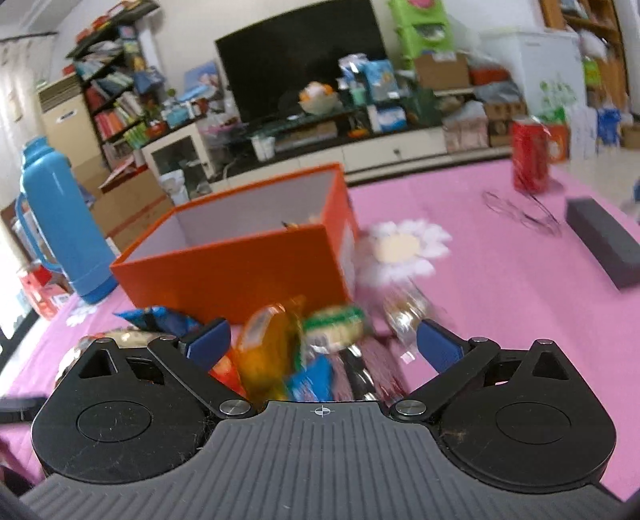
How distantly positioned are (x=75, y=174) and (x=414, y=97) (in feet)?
8.080

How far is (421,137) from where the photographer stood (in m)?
1.466

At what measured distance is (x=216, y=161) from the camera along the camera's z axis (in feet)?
5.784

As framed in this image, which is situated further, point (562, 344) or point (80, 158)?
point (80, 158)

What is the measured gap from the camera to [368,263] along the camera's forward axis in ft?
1.164

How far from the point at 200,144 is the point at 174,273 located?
165.8 cm

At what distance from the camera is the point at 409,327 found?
0.230 meters

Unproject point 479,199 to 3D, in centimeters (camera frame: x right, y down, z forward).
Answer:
(23.5, -7.8, 41.2)

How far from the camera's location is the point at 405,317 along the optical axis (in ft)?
0.778

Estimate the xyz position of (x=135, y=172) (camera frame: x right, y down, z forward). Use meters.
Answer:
(-1.264, -0.514, 1.644)

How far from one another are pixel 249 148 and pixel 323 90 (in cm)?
58.8

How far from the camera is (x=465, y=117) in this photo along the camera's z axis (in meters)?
1.381

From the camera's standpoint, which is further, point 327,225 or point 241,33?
point 241,33

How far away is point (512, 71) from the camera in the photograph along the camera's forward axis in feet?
4.210

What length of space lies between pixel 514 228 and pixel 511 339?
180 mm

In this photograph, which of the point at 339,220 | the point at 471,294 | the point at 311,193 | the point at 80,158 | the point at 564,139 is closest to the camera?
the point at 471,294

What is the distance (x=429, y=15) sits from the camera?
1.346m

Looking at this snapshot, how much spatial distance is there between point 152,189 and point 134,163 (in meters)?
0.386

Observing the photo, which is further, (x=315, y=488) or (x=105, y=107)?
(x=105, y=107)

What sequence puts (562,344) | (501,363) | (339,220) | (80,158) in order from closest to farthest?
(501,363) < (562,344) < (339,220) < (80,158)

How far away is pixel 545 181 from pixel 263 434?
1.621 ft

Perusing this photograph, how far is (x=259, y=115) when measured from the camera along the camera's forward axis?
1.766 metres

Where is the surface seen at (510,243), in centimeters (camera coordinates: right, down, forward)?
(21.8, -0.7, 30.6)
